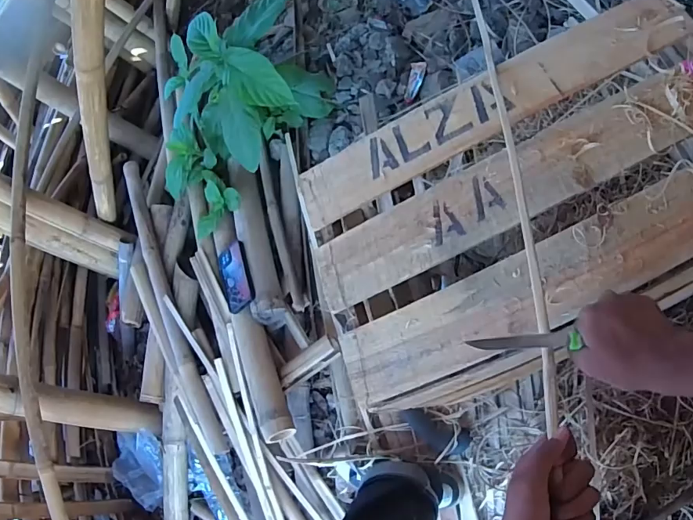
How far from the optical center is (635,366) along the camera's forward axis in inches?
13.05

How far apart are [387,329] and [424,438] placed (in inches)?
16.48

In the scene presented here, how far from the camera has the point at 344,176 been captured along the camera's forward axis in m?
0.656

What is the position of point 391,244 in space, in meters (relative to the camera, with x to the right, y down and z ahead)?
(0.056, -0.019, 0.592)

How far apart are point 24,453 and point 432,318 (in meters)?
1.371

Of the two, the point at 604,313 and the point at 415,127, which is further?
the point at 415,127

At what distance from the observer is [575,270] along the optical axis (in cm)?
46.9

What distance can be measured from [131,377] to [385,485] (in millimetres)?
1162

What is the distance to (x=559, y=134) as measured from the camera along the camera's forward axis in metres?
0.508

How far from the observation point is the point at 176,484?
46.23 inches

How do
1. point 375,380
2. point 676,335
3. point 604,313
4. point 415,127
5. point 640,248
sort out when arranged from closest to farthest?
point 676,335 < point 604,313 < point 640,248 < point 375,380 < point 415,127

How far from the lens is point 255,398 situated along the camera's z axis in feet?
3.206

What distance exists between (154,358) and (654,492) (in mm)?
1191

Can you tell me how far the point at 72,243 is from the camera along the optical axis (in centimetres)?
129.5

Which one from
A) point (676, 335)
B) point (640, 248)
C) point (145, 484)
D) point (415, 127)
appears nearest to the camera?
point (676, 335)

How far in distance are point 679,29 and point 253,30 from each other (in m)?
0.904

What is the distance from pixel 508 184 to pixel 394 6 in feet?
3.392

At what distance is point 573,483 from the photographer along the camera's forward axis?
0.321 meters

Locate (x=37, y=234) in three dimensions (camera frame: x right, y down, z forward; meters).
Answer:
(-0.908, -0.061, 1.190)

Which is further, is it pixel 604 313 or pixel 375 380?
pixel 375 380

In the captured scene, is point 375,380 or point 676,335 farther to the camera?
point 375,380

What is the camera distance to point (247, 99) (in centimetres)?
103.1

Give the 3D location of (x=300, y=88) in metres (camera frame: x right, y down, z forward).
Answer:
(-0.120, -0.417, 1.131)
